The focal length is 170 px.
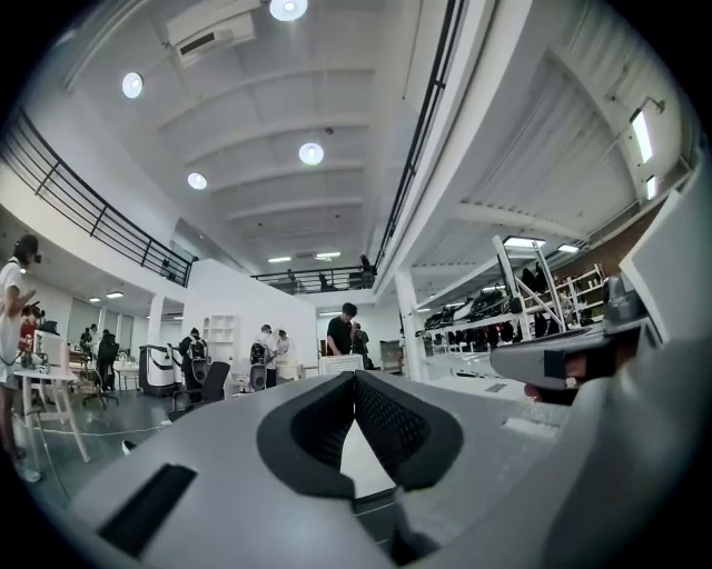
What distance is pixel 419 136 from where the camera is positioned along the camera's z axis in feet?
5.963

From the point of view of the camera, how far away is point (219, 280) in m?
3.929

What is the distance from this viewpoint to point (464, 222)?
217.9 cm

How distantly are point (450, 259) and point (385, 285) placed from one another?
5.344 feet

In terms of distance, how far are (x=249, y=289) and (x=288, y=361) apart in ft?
6.828

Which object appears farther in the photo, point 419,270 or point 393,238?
point 419,270

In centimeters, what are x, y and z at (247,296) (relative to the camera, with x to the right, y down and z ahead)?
(-268.2, 23.8, 384.0)

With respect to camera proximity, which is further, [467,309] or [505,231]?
[505,231]

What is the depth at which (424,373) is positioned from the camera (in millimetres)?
2522

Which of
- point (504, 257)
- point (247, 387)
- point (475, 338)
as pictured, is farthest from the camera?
point (247, 387)

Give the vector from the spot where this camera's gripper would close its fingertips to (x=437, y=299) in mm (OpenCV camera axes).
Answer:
(1103, 117, 1997)

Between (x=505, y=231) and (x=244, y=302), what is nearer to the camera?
(x=505, y=231)

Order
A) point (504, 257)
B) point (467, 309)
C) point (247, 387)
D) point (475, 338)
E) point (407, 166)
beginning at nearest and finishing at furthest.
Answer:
point (504, 257) → point (467, 309) → point (475, 338) → point (407, 166) → point (247, 387)

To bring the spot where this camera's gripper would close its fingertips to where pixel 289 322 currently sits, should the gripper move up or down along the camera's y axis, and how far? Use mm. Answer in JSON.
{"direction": "down", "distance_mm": 781}

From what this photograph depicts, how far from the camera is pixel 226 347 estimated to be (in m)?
3.314

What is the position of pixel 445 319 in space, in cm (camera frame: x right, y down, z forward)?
(112.3, 40.4, 190.9)

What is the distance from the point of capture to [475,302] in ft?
4.602

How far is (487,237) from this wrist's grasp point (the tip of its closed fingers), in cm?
360.7

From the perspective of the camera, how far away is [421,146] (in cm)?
182.4

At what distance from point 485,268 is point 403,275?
1946 millimetres

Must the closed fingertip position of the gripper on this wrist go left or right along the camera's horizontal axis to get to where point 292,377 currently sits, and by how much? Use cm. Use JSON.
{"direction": "left", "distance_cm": 123.8}

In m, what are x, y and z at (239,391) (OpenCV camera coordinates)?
(-2.460, 2.268, 2.876)

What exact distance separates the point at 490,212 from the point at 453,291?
127.3 centimetres

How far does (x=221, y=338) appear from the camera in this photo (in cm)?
337.4

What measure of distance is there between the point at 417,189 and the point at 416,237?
0.637 m

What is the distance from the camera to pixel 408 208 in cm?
200.3

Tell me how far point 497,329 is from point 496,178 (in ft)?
5.786
